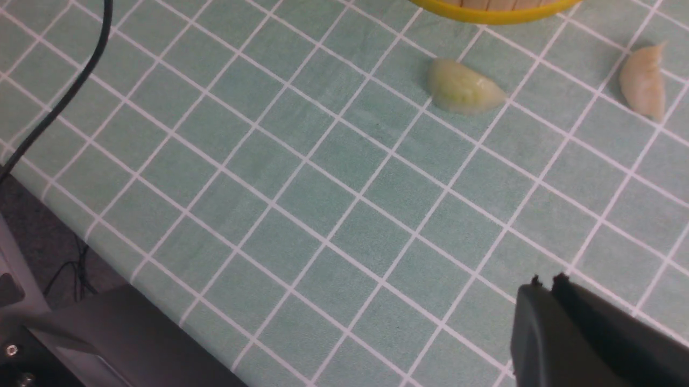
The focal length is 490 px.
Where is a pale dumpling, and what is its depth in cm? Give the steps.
Location: (642, 82)
Edge pixels: (642, 48), (642, 114)
Apparent size = 114 - 48 = 66 px
Physical size ≈ 4.6 cm
Depth = focal length * physical size / apparent size = 490 * 4.6 / 66 = 34.2 cm
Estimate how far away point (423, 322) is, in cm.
32.2
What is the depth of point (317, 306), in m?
0.33
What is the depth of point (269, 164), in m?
0.35
